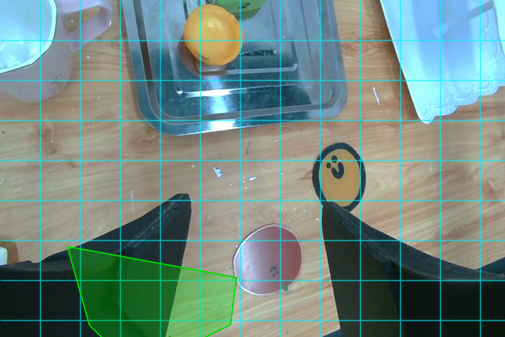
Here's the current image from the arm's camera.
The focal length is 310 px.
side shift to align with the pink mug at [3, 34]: Left 22.2 cm.
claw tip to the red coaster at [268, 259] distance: 23.4 cm.
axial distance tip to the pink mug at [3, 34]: 17.2 cm.
